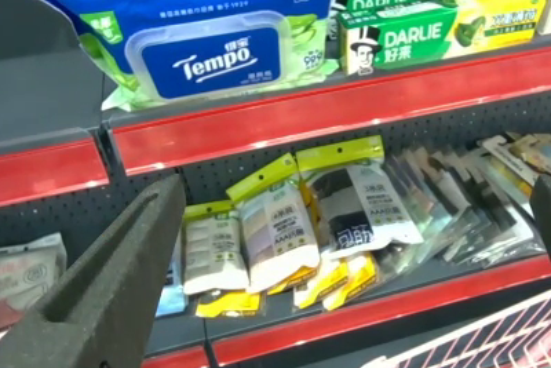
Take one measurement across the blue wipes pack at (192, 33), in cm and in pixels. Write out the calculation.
True span ≈ 16.2 cm
Opposite edges: (82, 46), (326, 18)
Span in the image = sqrt((326 - 82)^2 + (46 - 18)^2) = 246 px
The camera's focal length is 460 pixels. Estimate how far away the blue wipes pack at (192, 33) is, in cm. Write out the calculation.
Distance from the camera = focal length * true span / span in the image = 460 * 16.2 / 246 = 30.3 cm
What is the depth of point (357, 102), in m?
0.367
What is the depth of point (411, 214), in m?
0.698
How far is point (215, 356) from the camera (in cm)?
66.7
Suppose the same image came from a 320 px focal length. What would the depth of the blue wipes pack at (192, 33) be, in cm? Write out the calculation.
Distance from the camera = focal length * true span / span in the image = 320 * 16.2 / 246 = 21.1 cm
